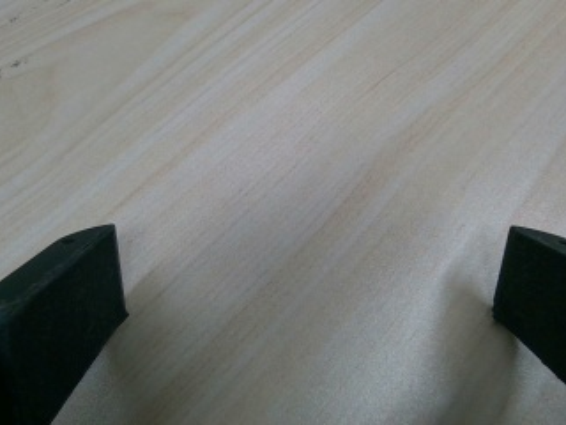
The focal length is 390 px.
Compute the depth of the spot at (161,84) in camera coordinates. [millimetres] Around 132 millimetres
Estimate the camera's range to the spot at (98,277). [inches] Around 2.9 inches
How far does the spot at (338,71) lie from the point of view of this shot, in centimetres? Around 13.6 centimetres
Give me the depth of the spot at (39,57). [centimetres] Around 13.7 centimetres
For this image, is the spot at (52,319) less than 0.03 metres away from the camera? No
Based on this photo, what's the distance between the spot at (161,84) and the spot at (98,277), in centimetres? Around 8.2 centimetres
